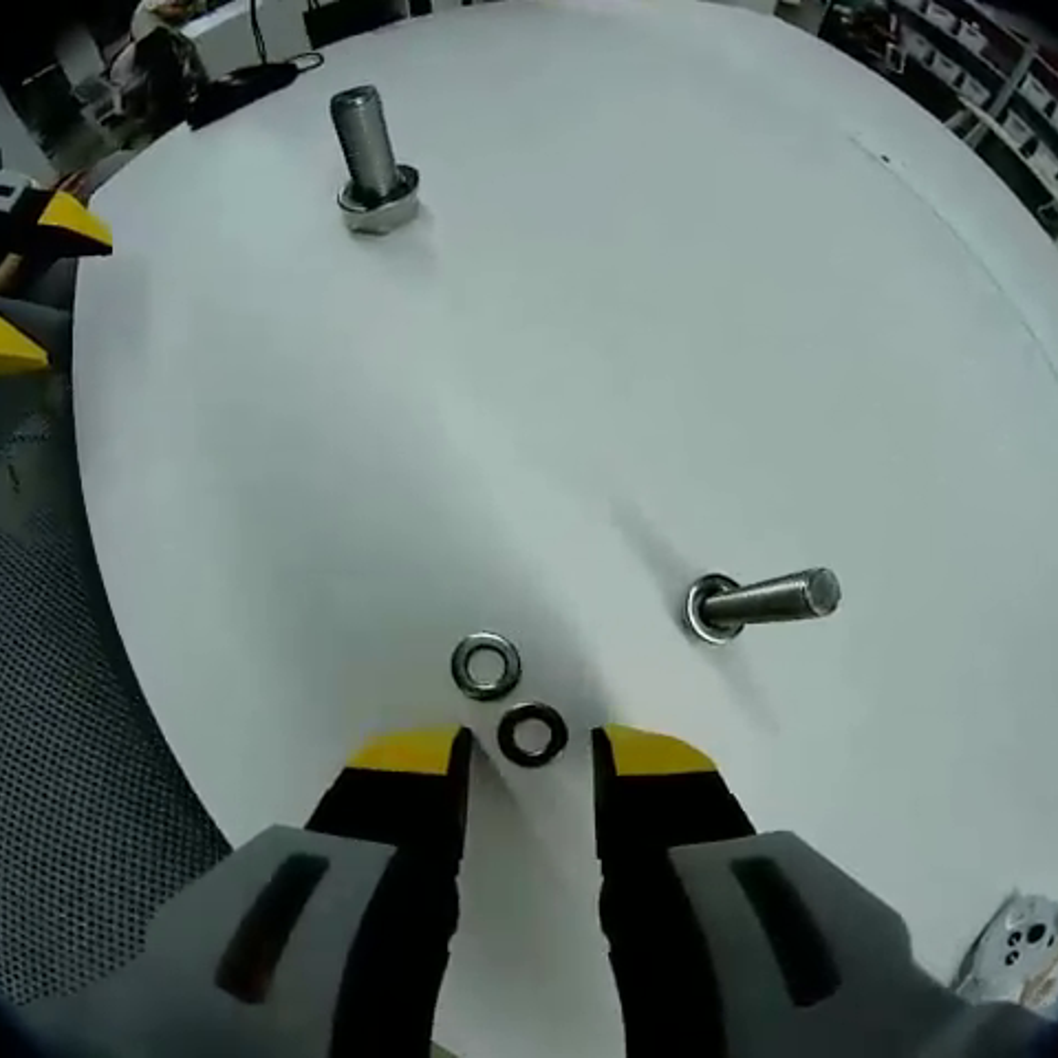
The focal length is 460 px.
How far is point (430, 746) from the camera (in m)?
0.090
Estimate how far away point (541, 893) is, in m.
0.110
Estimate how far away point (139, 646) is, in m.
0.131
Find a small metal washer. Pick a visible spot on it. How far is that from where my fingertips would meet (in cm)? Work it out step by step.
Where the fingertips would meet: at (551, 713), depth: about 12.8 cm
Small metal washer: at (486, 640), depth: about 12.9 cm
Ahead = object depth - fingertip depth = 12.9 - 12.8 = 0.1 cm
Right of the fingertips: about -1.9 cm
Down from the fingertips: about -2.3 cm
Distance = sqrt(ahead^2 + right^2 + down^2) = sqrt(0.1^2 + (-1.9)^2 + (-2.3)^2) = 3.0 cm
